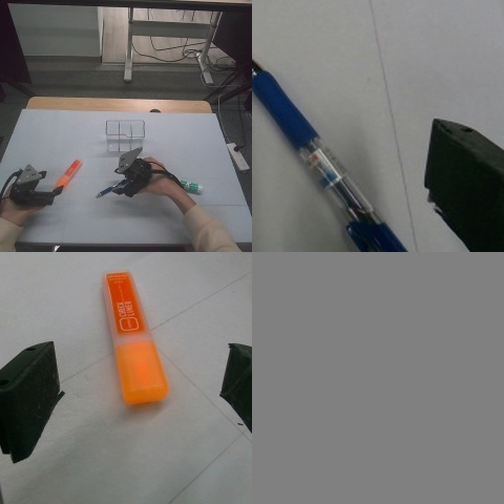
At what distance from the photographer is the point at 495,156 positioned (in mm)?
84

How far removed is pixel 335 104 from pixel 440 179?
0.232 feet

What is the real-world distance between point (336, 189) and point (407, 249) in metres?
0.04

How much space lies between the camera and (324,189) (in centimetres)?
13.6

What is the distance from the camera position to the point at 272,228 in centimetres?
12.6

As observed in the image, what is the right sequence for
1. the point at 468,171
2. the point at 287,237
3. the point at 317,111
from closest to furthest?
the point at 468,171, the point at 287,237, the point at 317,111

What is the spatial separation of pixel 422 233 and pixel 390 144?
1.55 inches

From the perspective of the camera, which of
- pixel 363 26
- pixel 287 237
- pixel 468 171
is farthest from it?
pixel 363 26

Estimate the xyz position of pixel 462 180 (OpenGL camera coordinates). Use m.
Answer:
(0.020, -0.014, -0.089)

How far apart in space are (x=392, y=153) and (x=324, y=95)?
41mm

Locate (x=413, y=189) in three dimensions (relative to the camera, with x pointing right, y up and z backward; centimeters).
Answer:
(1.4, -2.8, -14.8)

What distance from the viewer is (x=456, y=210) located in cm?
9.2

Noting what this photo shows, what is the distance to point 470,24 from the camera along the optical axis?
19.1cm

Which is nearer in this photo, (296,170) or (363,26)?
(296,170)

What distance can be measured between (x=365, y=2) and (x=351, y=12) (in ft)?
0.04

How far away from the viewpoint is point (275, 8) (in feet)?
0.54

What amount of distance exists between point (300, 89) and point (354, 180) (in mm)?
50

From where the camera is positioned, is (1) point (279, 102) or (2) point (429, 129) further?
(2) point (429, 129)

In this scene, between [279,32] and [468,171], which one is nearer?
[468,171]

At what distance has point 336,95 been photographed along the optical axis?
15.5cm

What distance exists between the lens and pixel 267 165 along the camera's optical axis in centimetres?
13.4

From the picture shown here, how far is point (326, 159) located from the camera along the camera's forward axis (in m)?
0.13

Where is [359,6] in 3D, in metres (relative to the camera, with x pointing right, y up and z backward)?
(-0.010, 0.064, -0.178)
